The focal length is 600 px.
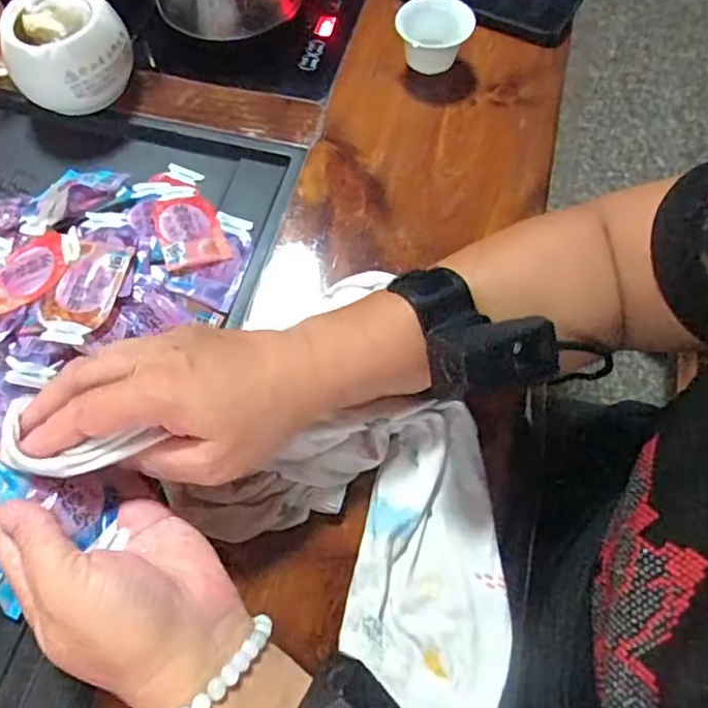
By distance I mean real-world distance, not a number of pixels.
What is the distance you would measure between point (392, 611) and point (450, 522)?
56 millimetres

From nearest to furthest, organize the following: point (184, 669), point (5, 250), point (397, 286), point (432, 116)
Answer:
1. point (184, 669)
2. point (397, 286)
3. point (5, 250)
4. point (432, 116)

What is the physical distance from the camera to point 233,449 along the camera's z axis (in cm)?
28.8

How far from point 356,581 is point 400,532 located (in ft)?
0.12

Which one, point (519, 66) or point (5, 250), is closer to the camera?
point (5, 250)

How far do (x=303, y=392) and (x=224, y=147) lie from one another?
26.9 centimetres

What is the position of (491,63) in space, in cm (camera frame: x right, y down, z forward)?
(12.0, -25.6, 50.9)

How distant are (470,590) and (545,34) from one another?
1.500ft

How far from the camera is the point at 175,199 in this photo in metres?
0.44

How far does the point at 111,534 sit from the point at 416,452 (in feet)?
0.57

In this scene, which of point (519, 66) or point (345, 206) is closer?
point (345, 206)

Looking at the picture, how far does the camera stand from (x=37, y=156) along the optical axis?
1.546 feet

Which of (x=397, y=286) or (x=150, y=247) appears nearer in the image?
(x=397, y=286)

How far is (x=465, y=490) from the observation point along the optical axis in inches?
14.24

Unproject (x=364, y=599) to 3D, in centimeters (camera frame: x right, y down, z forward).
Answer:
(0.4, 12.7, 33.4)

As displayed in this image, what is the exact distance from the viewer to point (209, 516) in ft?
1.14

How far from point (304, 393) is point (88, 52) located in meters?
0.34

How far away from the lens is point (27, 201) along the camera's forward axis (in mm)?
442

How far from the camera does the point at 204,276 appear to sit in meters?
0.42

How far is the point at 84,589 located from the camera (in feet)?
0.84

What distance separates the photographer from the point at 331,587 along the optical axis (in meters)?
0.34

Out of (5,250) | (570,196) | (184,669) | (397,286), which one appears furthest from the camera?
(570,196)

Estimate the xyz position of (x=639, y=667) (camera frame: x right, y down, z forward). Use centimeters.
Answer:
(11.7, 12.8, 27.9)
